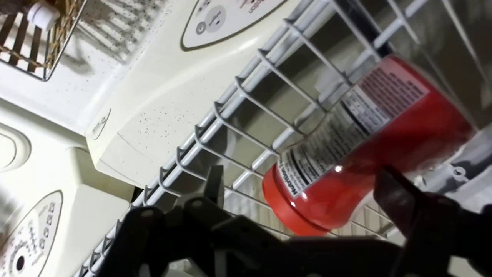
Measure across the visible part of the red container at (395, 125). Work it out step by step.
Actual size ≈ 12.0 cm
Edges: (285, 224), (437, 88)
Size in pixels = √((437 − 285)² + (224 − 88)²) = 204 px
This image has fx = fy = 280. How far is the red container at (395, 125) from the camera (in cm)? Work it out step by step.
Distance = focal length × actual size / size in pixels = 280 × 12.0 / 204 = 16.5 cm
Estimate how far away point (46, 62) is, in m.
0.353
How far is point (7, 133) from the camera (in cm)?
47.4
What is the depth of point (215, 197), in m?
0.126
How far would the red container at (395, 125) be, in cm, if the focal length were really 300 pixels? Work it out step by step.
Distance = focal length × actual size / size in pixels = 300 × 12.0 / 204 = 17.6 cm
